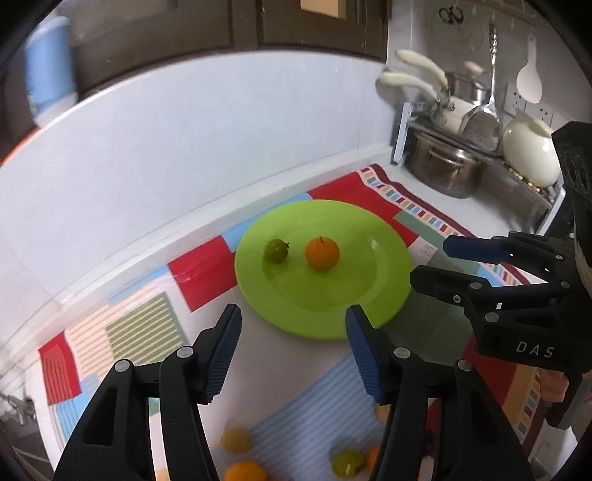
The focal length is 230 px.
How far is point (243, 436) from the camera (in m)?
0.135
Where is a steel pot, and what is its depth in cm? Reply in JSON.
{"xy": [444, 167], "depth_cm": 36.6}
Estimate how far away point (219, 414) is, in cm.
16.1
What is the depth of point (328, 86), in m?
0.276
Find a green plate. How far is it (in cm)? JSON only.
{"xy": [307, 303], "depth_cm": 23.9}
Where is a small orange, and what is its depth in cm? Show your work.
Position in the image: (321, 252)
Edges: (314, 237), (330, 268)
Size in the image = √((330 − 314)² + (268 − 237)²) = 35 px
Physical size ≈ 3.9 cm
Depth = focal length × physical size / size in the image = 230 × 3.9 / 35 = 25.6 cm
